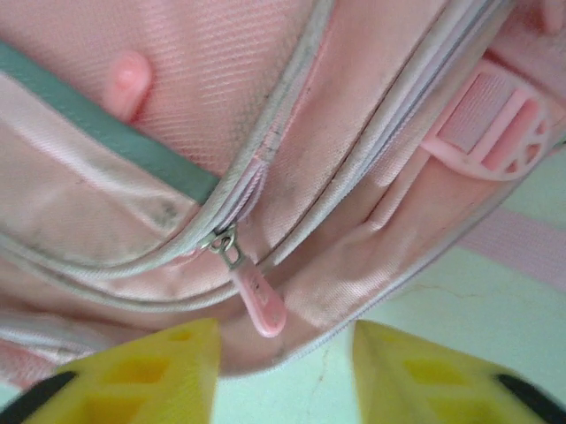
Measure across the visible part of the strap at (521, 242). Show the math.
Physical size ≈ 2.6 cm
Edges: (511, 268), (532, 219)
Apparent size = √((532 - 511)² + (268 - 219)²) = 53 px
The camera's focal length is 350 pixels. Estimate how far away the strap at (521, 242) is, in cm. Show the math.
Depth = focal length · physical size / apparent size = 350 · 2.6 / 53 = 17.2 cm
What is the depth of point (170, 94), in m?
0.108
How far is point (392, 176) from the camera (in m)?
0.116
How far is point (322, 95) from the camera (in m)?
0.105
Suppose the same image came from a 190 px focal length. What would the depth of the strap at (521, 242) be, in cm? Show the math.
Depth = focal length · physical size / apparent size = 190 · 2.6 / 53 = 9.3 cm
